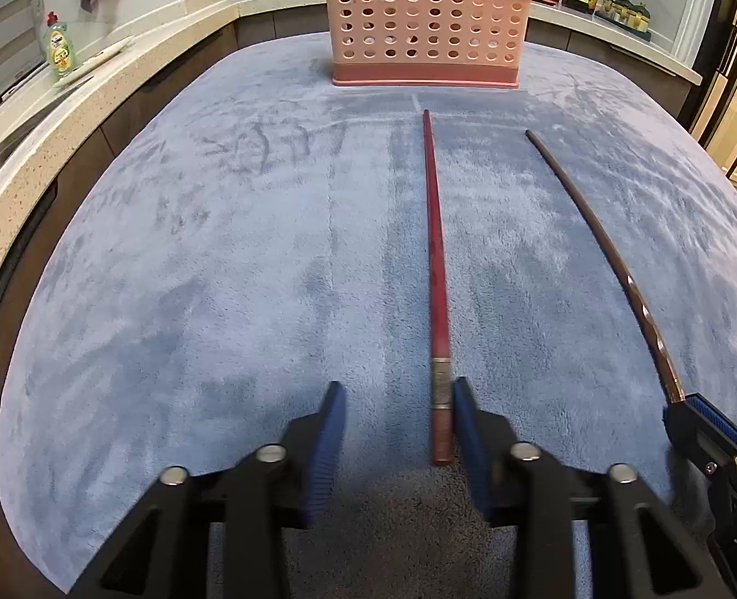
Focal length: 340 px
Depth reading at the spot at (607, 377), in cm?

about 11.6cm

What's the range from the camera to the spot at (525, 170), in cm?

about 18.9cm

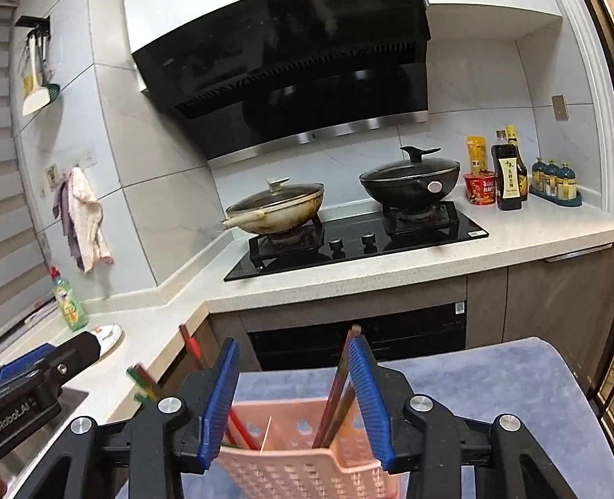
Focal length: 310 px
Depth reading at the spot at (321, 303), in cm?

about 74.6cm

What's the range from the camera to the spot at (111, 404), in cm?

about 41.6cm

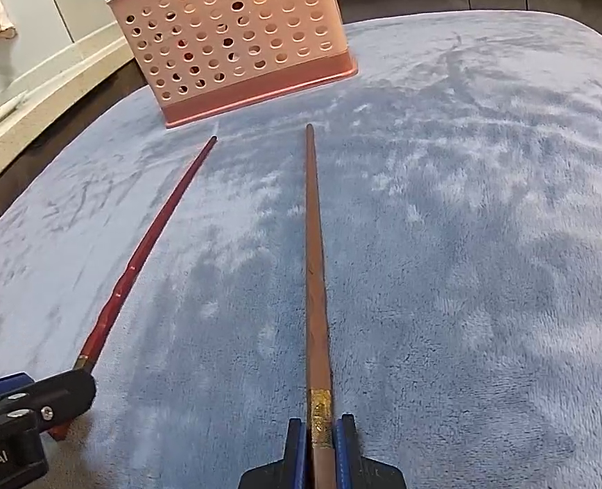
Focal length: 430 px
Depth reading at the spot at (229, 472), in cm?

about 11.6cm

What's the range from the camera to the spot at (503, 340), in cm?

about 12.2cm

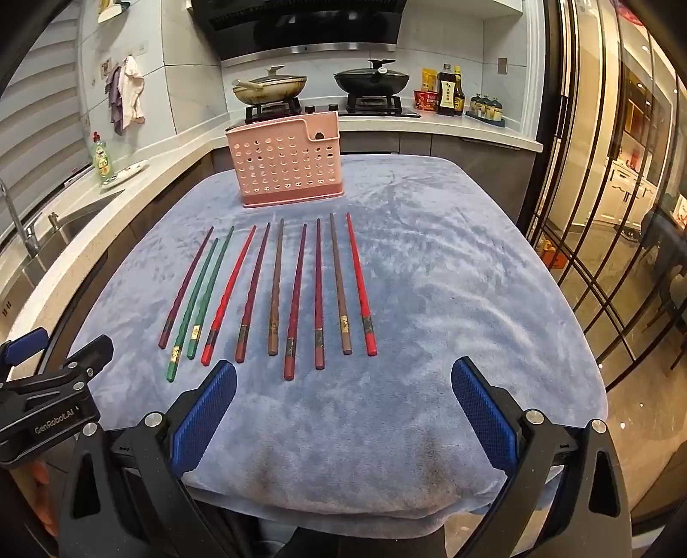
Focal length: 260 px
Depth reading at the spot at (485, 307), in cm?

about 24.6cm

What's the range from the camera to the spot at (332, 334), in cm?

about 24.1cm

